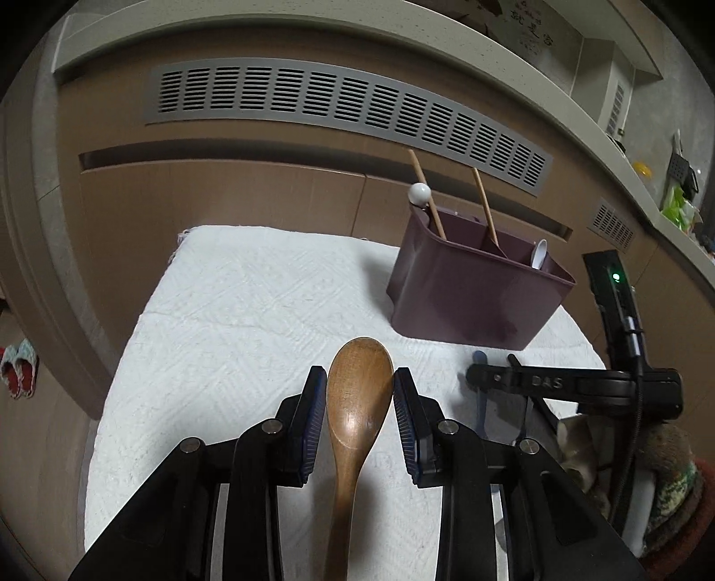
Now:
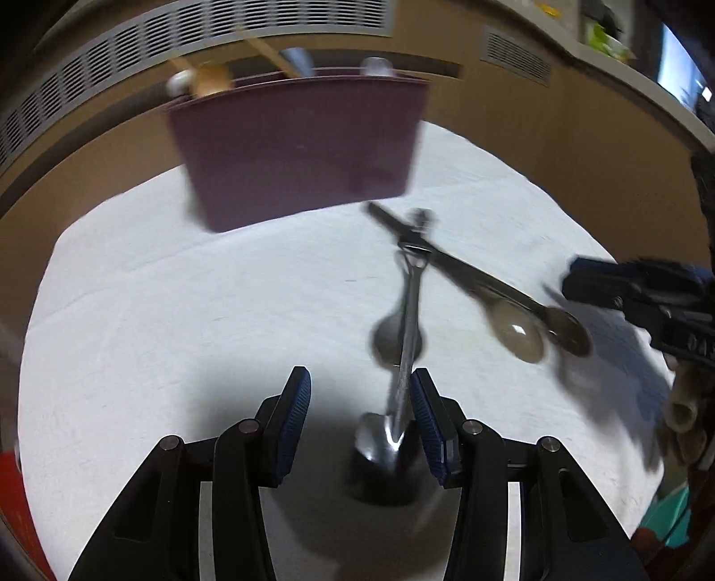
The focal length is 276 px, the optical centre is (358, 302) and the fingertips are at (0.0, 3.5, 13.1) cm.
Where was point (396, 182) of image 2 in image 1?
[522, 340]
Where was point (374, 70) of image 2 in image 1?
[539, 253]
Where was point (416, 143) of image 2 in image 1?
[548, 319]
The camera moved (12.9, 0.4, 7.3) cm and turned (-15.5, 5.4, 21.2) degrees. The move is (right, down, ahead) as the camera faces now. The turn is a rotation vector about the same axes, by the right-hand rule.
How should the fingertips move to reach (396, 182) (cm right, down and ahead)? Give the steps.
Same point in image 1: (522, 340)
Lens distortion: too large to triangulate
Depth by eye: about 21.5 cm
Right of the camera: about 3.2 cm
Down from the camera: about -10.2 cm
Offset = (right, down, depth) - fingertips = (3.2, -10.2, 21.5) - (0.0, 3.5, 13.1) = (3.2, -13.7, 8.4) cm
Between the fingers? no
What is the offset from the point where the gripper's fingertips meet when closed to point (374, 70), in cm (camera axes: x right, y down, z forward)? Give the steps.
Same point in image 1: (539, 253)
Lens distortion: too large to triangulate
Depth by eye: about 17.8 cm
Right of the camera: about 1.4 cm
Down from the camera: about -20.4 cm
Offset = (right, down, depth) - fingertips = (1.4, -20.4, 17.8) - (0.0, 3.5, 13.1) = (1.4, -23.9, 4.7) cm
Between the fingers? no
